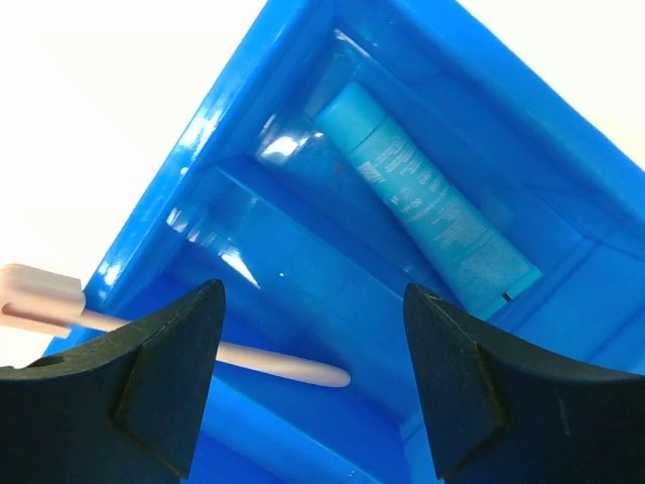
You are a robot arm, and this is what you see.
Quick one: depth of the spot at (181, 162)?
134 millimetres.
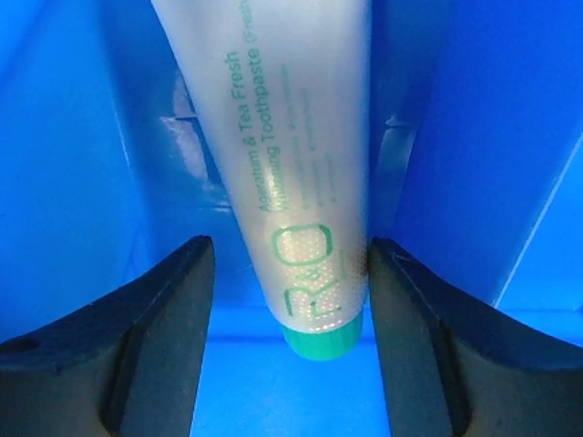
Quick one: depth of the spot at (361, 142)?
109 millimetres.
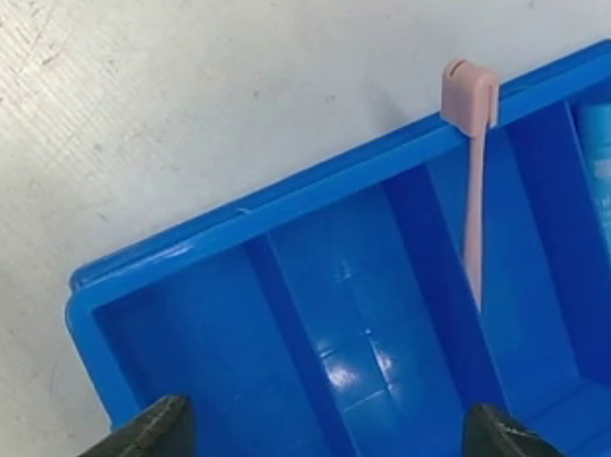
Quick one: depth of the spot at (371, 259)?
424 millimetres.
